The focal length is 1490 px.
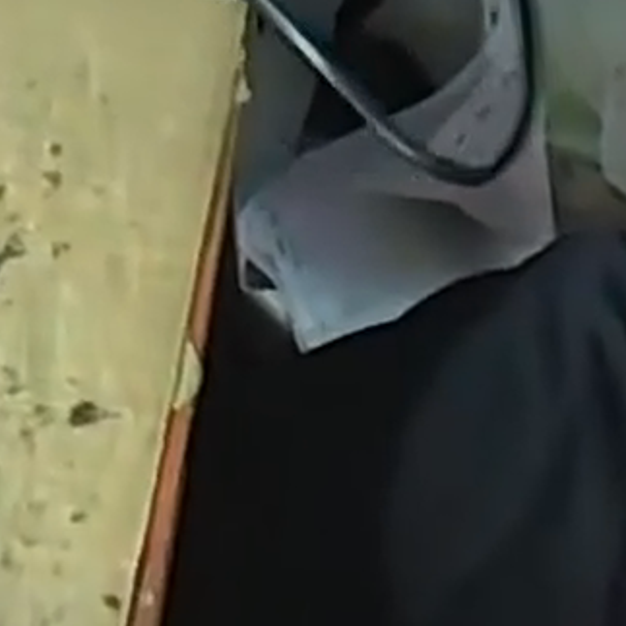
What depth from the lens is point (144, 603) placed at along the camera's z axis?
31.6 centimetres

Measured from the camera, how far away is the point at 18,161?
1.135 ft

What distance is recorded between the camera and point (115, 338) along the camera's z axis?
33.4 centimetres

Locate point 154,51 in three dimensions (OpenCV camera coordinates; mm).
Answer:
(-38, -63, 357)

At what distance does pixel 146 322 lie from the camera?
0.336 m

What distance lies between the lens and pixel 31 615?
0.314 meters

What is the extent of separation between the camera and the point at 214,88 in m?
0.356

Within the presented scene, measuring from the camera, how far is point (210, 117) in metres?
0.354

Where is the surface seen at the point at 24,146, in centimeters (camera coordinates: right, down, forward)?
(-6.8, -3.9, 34.8)

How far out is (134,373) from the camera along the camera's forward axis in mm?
332

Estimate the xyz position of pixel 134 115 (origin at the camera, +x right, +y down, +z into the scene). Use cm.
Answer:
(-4.3, -4.7, 35.2)

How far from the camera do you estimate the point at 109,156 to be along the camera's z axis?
13.71 inches
